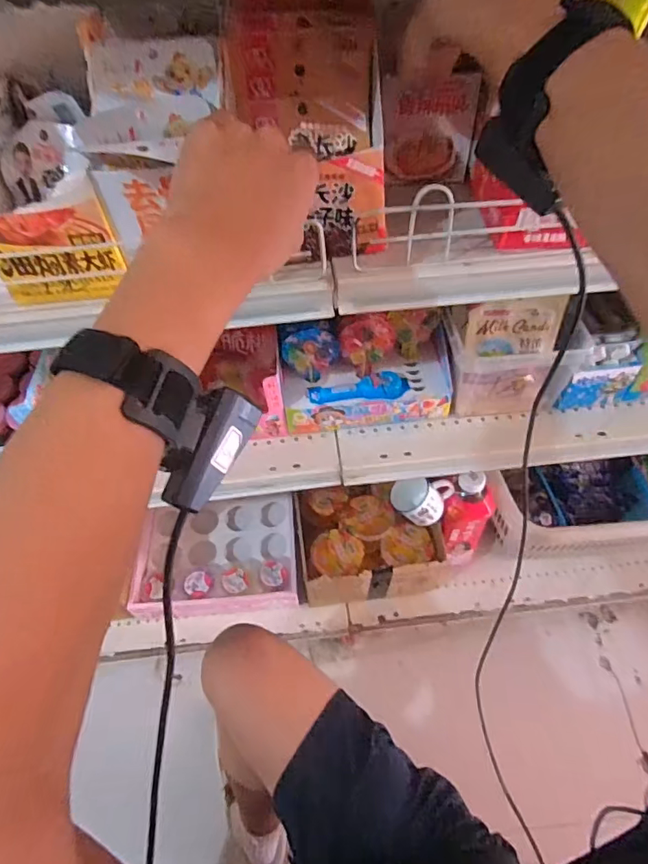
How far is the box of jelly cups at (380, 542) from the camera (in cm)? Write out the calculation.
Opposite edges: (297, 545), (443, 545)
Physical size ≈ 27.2 cm
Apparent size = 443 − 297 = 146 px
Focal length ≈ 500 px
Distance from the camera = focal length × physical size / apparent size = 500 × 27.2 / 146 = 93.2 cm
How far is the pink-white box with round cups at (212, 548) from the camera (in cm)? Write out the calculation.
Opposite edges: (135, 564), (295, 550)
Physical size ≈ 31.7 cm
Apparent size = √((295 − 135)² + (564 − 550)²) = 161 px
Distance from the camera = focal length × physical size / apparent size = 500 × 31.7 / 161 = 98.4 cm
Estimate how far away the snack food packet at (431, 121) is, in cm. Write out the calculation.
Opposite edges: (454, 73), (454, 183)
Physical size ≈ 10.1 cm
Apparent size = 183 − 73 = 110 px
Distance from the camera = focal length × physical size / apparent size = 500 × 10.1 / 110 = 45.9 cm
